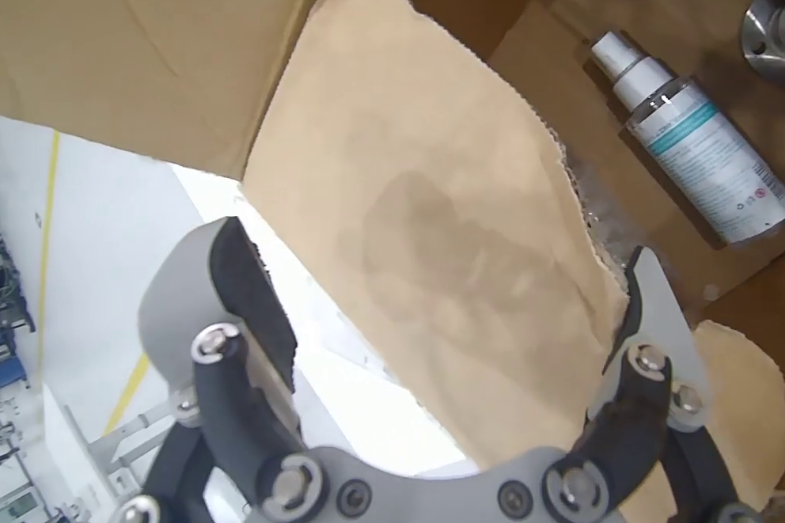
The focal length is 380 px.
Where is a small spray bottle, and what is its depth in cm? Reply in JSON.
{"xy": [724, 177], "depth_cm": 19.0}
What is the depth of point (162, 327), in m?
0.08
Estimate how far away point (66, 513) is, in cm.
284.6
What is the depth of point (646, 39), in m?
0.22
